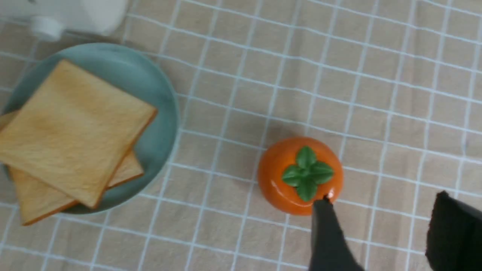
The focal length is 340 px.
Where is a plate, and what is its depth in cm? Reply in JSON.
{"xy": [113, 61], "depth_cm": 39.6}
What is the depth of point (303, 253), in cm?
37.5
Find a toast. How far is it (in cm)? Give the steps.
Position in the image: (74, 130)
Edge pixels: (45, 183), (100, 79)
Apparent size = sqrt((100 - 45)**2 + (183 - 79)**2) = 118 px
True size ~ 11.7 cm
Depth = focal length * true size / apparent size = 340 * 11.7 / 118 = 33.7 cm
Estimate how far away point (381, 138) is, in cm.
40.7
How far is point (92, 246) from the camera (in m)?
0.36
